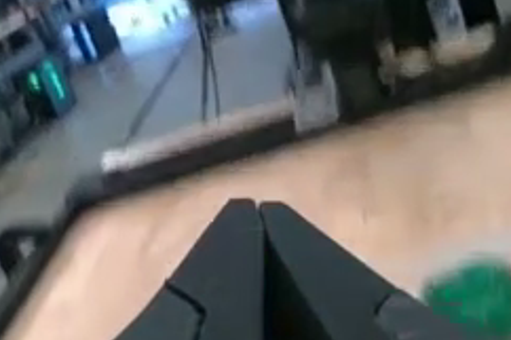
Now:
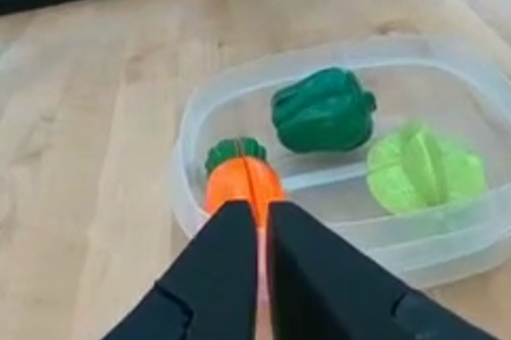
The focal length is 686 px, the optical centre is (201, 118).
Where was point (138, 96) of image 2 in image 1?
hidden
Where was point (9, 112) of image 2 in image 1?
hidden
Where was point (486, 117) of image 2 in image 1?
out of view
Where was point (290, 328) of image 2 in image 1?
on the gripper
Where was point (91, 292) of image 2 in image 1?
out of view
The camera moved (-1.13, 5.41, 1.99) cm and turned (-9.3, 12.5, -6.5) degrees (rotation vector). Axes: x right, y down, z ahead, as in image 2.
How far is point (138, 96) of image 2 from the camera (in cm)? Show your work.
Same point in image 1: hidden, so can't triangulate
Depth by eye ≈ 52.4 cm
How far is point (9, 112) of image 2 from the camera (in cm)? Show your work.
Same point in image 1: hidden, so can't triangulate
Depth by eye ≈ 54.4 cm
